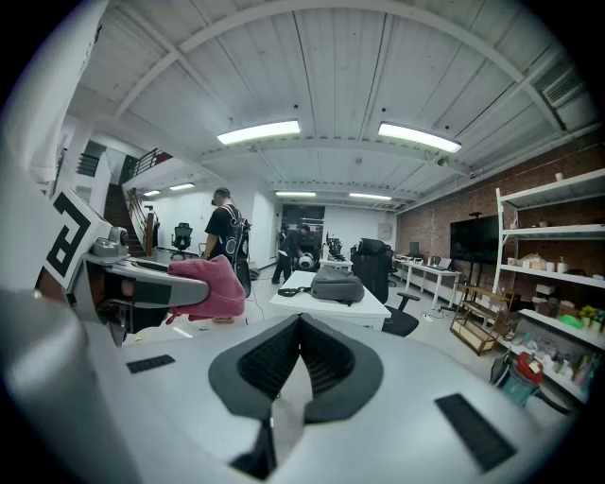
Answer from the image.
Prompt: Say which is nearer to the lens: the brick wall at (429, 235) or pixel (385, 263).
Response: Pixel (385, 263)

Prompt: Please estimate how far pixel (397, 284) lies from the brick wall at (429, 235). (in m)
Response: 1.722 meters

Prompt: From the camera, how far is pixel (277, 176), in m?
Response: 3.859 meters

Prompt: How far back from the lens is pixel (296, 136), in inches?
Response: 83.8 inches

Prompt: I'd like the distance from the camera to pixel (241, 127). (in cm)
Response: 187.1 centimeters

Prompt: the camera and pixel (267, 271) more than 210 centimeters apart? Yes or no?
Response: Yes

